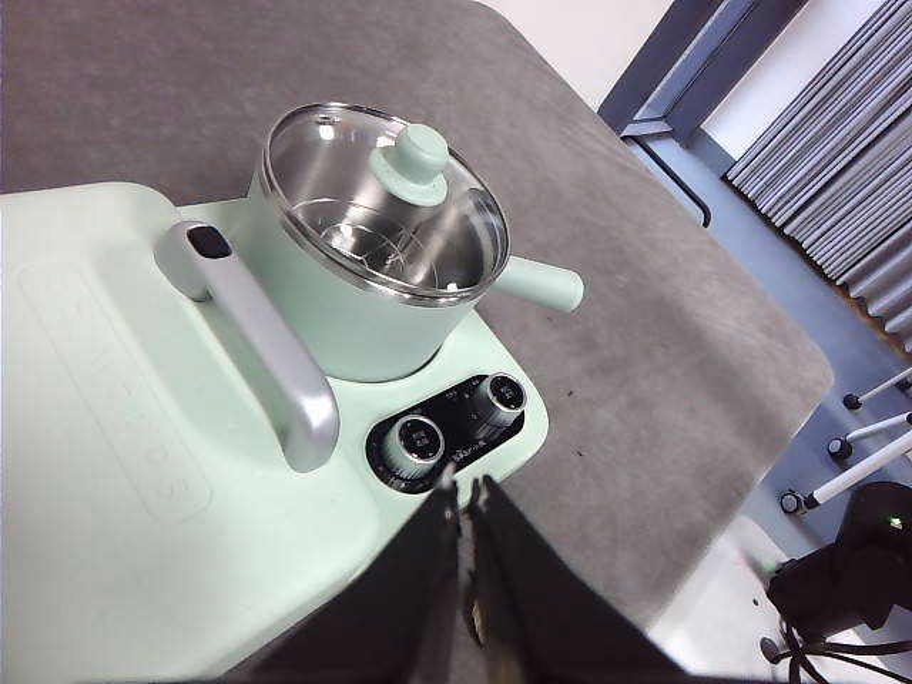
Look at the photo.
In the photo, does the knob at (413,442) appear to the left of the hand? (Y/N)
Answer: Y
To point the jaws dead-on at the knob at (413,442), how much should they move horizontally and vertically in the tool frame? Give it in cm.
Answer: left 3.2, then down 11.6
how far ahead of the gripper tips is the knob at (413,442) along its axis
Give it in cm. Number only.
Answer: 22.8
